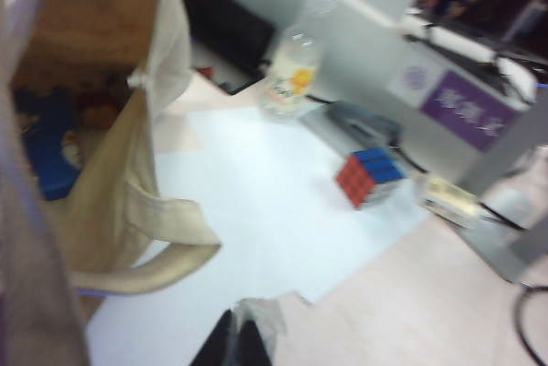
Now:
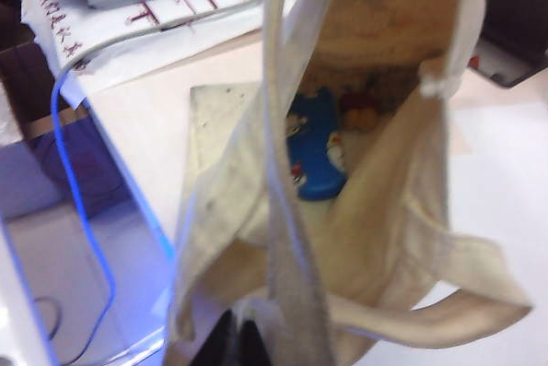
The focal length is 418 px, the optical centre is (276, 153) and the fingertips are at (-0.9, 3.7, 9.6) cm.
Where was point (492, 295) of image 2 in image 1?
[192, 241]
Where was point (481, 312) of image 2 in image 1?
[187, 257]
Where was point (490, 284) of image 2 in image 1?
[190, 233]
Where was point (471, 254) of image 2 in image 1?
[175, 213]
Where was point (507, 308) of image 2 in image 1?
[205, 249]
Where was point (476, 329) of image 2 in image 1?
[184, 271]
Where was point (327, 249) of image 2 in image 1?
[65, 237]
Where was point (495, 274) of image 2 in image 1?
[193, 224]
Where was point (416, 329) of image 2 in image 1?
[135, 281]
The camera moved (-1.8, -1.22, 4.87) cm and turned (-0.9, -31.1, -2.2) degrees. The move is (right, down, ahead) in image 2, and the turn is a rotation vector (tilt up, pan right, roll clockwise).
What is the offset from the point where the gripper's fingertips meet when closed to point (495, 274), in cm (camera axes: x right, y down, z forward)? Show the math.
Match in image 1: (193, 224)
Lens distortion: small
Corrected for the turn = (193, 224) rotated by (0.9, 31.1, 2.2) degrees = (424, 221)
Parallax in x = 424 - 495 = -71 px
Pixels from centre = 424 - 276 = 148 px
Depth = (focal length * move right - pixels from centre * move ahead) / parallax = (418 * (-1.8) - 148 * 4.87) / (-71) = (-752.4 - 720.76) / (-71) = -1473.16 / (-71) = 20.7 cm
Right of the camera = (x - centre x) * depth / focal length = (495 - 276) * 20.7 / 418 = 10.8 cm
Down from the camera = (y - centre y) * depth / focal length = (274 - 153) * 20.7 / 418 = 6.0 cm
Offset = (right, down, depth) - fingertips = (10.8, 6.0, 20.7) - (-0.9, 3.7, 9.6) = (11.7, 2.3, 11.1) cm
Between the fingers? no
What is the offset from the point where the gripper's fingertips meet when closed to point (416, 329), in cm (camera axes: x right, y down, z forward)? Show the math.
Match in image 1: (135, 281)
Lens distortion: small
Corrected for the turn = (135, 281) rotated by (0.9, 31.1, 2.2) degrees = (364, 269)
Parallax in y = 269 - 329 = -60 px
Pixels from centre = 269 - 153 = 116 px
Depth = (focal length * move down - pixels from centre * move ahead) / parallax = (418 * (-1.22) - 116 * 4.87) / (-60) = (-509.96 - 564.92) / (-60) = -1074.88 / (-60) = 17.9 cm
Right of the camera = (x - centre x) * depth / focal length = (416 - 276) * 17.9 / 418 = 6.0 cm
Down from the camera = (y - centre y) * depth / focal length = (329 - 153) * 17.9 / 418 = 7.5 cm
Offset = (right, down, depth) - fingertips = (6.0, 7.5, 17.9) - (-0.9, 3.7, 9.6) = (6.9, 3.8, 8.3) cm
Between the fingers? no
